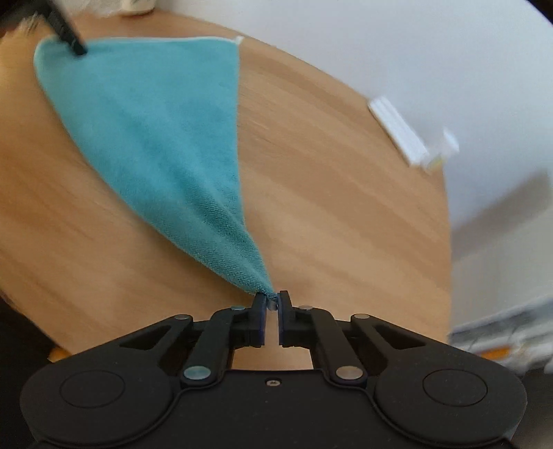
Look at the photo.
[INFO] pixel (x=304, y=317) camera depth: 0.102m
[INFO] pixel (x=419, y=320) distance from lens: 0.289m
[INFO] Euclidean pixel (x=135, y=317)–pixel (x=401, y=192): 0.380m
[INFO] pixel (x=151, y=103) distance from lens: 0.248m
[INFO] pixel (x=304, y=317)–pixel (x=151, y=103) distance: 0.283m
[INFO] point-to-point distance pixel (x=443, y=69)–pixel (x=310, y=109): 0.271m
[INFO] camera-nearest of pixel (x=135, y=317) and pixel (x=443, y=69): pixel (x=135, y=317)
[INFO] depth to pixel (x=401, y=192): 0.366m
